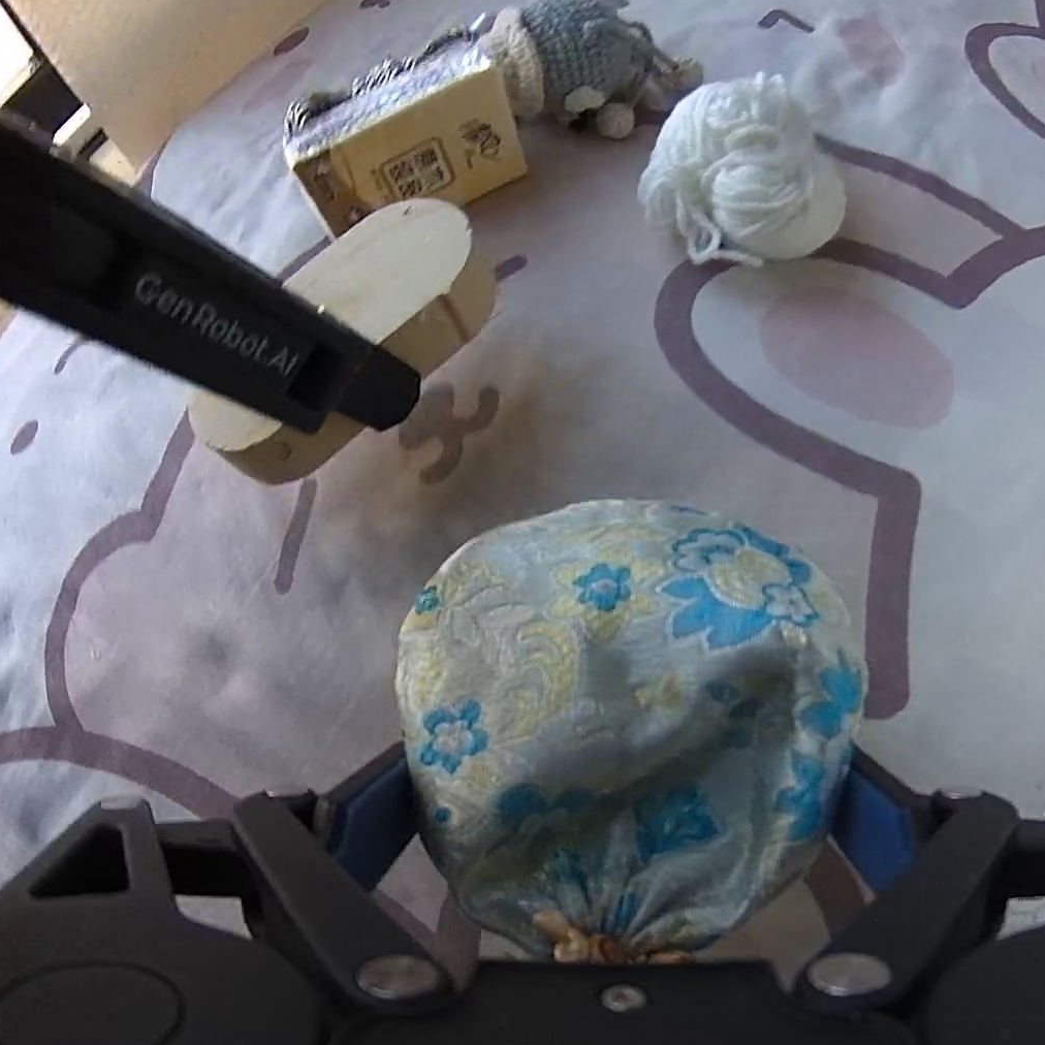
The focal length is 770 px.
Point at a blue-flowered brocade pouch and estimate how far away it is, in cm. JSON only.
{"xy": [630, 687], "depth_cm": 9.9}
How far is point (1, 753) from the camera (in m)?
0.207
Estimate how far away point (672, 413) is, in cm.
21.8
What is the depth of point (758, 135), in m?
0.193
